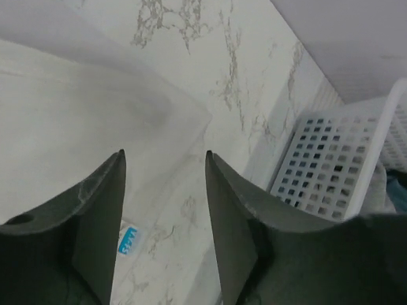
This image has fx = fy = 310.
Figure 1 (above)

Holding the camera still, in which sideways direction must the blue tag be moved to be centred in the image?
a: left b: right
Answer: b
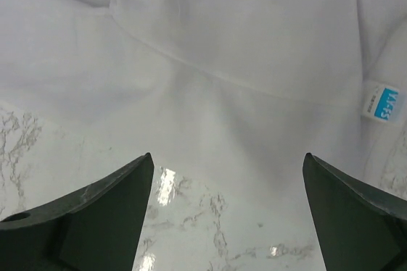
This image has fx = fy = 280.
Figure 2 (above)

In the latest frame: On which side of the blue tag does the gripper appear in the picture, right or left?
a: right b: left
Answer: b
